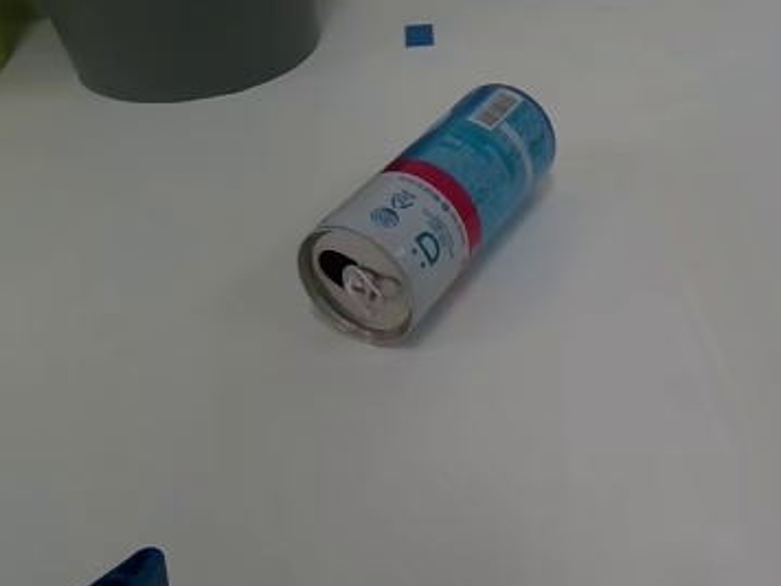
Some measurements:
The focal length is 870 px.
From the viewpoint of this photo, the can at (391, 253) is 12.1 in away.
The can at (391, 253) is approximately 1.9 in in width.
